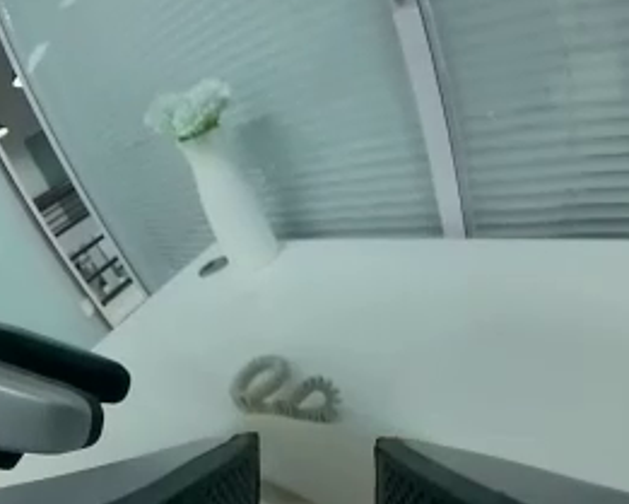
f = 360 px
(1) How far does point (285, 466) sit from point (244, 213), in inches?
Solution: roughly 15.4 in
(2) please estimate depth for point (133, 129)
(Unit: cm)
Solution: roughly 72.8 cm
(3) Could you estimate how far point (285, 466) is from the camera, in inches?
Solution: roughly 11.3 in
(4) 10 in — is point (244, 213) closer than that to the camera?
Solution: no
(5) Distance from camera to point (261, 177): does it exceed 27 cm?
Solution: yes
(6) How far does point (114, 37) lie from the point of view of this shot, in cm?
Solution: roughly 61.2 cm
